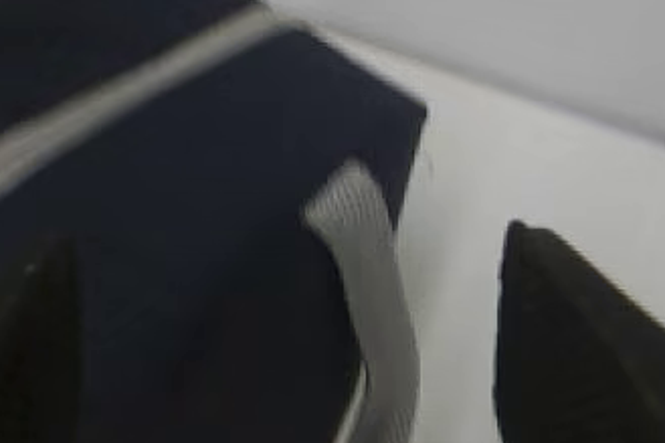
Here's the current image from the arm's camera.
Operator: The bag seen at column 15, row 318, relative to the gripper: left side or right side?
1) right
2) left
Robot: 2)
